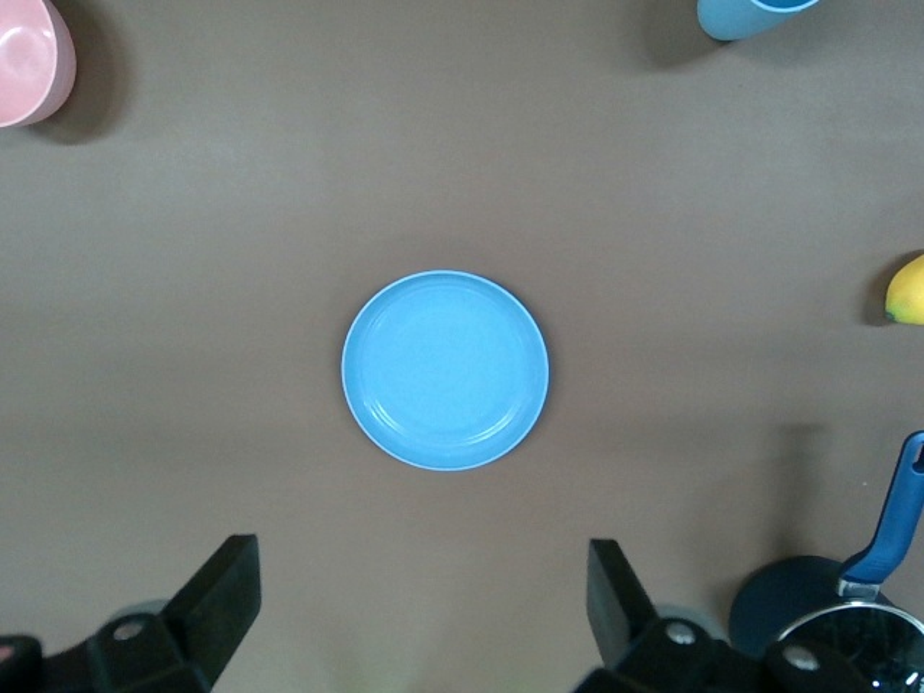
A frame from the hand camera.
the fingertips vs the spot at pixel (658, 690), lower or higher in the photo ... Higher.
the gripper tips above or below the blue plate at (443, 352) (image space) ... Below.
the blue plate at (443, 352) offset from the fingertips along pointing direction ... 39.2 centimetres.
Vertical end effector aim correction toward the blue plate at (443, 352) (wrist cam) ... Up.
